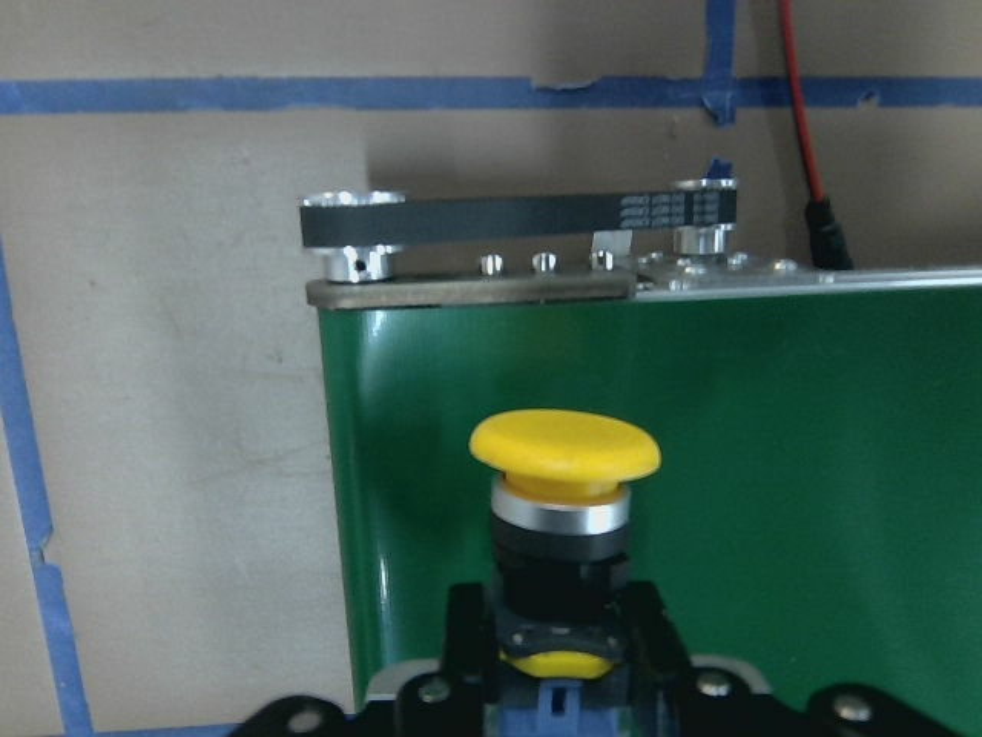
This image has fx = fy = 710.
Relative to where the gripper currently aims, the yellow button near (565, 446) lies 0.001 m to the right and 0.045 m up.
